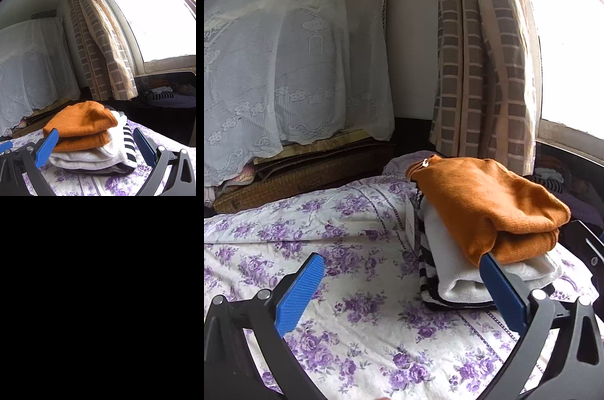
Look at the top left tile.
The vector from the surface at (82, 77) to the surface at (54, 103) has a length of 0.322 meters.
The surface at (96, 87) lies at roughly 0.466 meters from the camera.
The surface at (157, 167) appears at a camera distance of 0.041 meters.
